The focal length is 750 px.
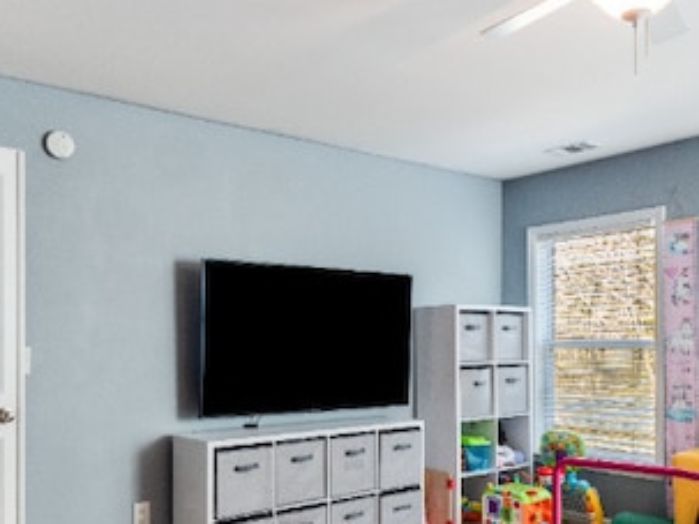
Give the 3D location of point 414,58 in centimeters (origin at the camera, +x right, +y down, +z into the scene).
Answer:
(28, -88, 335)

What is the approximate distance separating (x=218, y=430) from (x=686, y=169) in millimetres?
3223

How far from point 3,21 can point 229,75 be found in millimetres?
975

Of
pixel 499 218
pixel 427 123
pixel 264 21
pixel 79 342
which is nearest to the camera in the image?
pixel 264 21

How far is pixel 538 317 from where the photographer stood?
548cm

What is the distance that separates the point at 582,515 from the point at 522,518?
26.4 inches

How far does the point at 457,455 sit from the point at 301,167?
206 cm

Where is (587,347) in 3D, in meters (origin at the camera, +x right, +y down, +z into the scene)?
(1.64, 0.60, 5.17)

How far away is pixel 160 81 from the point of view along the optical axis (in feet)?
11.8

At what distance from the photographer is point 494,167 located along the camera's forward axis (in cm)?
539

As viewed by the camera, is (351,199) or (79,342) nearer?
(79,342)

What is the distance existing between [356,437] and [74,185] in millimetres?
1997

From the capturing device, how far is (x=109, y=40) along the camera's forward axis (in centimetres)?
311

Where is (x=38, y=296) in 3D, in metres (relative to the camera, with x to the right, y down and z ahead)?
(-1.48, 0.17, 3.51)

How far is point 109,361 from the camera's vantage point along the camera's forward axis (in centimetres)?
371

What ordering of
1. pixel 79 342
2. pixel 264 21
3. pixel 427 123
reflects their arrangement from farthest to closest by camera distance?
pixel 427 123, pixel 79 342, pixel 264 21

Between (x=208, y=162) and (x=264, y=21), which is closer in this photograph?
(x=264, y=21)

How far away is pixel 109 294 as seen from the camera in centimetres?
374

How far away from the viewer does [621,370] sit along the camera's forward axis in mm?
4936

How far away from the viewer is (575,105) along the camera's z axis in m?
4.00

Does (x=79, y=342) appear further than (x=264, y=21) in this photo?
Yes

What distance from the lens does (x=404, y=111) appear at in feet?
13.4

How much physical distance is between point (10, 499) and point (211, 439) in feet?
3.09
